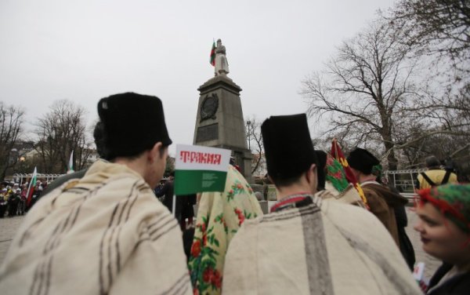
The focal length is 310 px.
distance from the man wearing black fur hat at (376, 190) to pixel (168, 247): 1.79 metres
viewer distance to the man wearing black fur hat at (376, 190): 2.47 metres
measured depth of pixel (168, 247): 1.40 metres
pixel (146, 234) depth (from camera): 1.38 metres
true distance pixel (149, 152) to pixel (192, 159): 0.36 metres
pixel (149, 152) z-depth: 1.64 metres
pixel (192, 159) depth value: 1.94 metres
